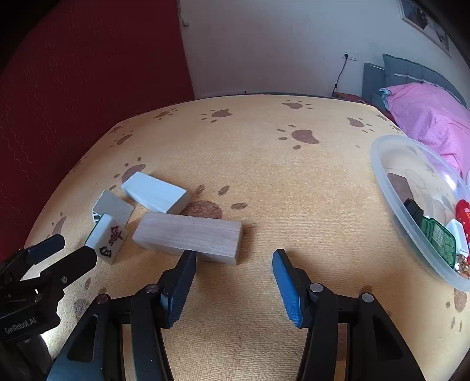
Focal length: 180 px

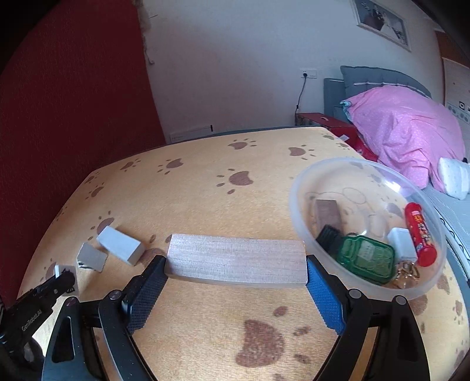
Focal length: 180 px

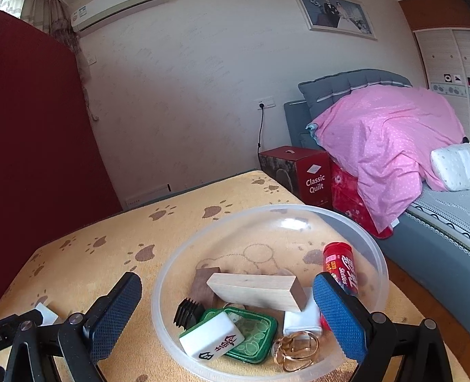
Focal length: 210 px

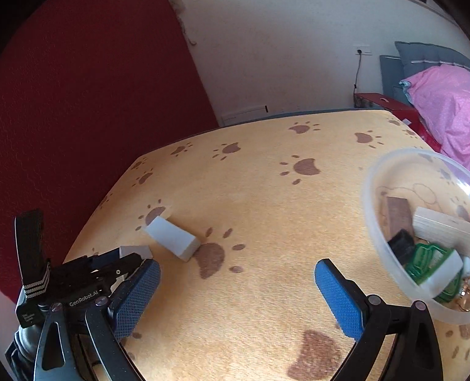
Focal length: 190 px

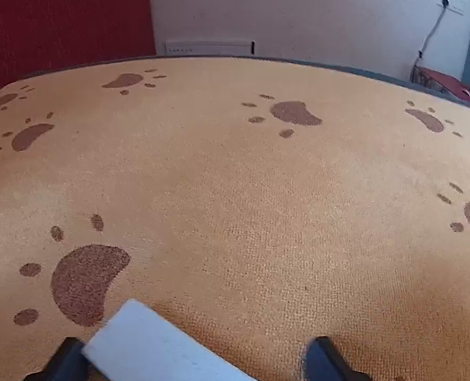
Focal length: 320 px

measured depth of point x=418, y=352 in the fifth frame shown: 11.5 cm
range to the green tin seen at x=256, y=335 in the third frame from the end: 12.8 cm
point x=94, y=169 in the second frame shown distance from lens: 52.4 cm
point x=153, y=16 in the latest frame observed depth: 131.0 cm
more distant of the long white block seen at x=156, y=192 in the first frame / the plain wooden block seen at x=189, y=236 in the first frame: The long white block
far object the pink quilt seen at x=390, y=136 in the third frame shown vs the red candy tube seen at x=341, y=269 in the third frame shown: The pink quilt
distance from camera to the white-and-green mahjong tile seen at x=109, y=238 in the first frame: 12.8 cm
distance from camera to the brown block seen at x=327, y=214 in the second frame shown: 18.8 cm
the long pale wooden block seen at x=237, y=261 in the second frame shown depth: 10.6 cm
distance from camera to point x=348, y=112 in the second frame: 112.0 cm
